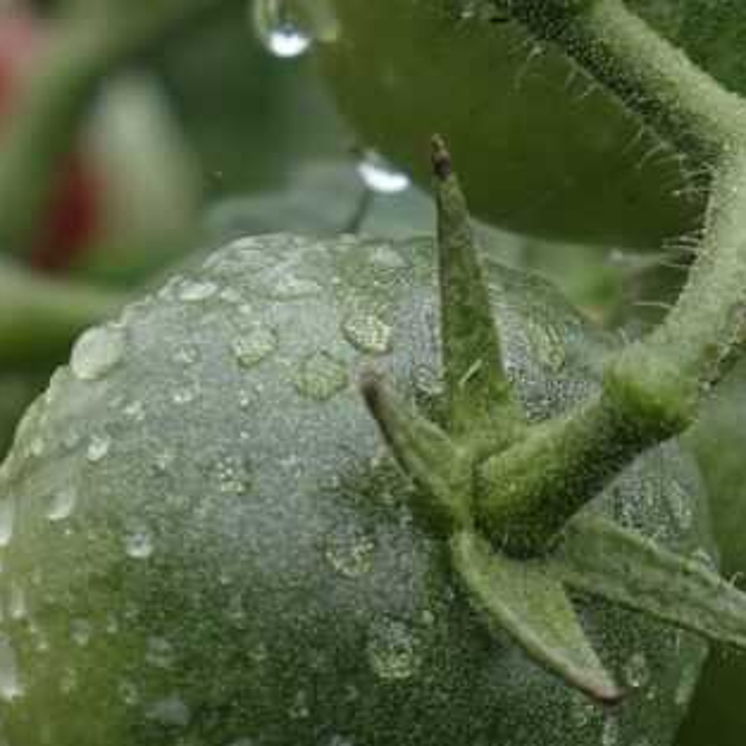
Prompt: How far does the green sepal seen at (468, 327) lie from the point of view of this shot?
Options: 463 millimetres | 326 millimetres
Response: 326 millimetres

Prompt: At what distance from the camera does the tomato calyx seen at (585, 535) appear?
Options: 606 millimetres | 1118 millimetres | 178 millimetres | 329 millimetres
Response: 329 millimetres

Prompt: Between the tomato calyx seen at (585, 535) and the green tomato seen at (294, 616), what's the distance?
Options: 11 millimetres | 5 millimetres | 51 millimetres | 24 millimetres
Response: 24 millimetres

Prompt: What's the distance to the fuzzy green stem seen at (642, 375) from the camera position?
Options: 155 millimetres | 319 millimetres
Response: 319 millimetres

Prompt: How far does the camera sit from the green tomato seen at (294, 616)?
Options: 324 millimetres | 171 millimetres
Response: 324 millimetres

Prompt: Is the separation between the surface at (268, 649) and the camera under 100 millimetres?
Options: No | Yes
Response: No

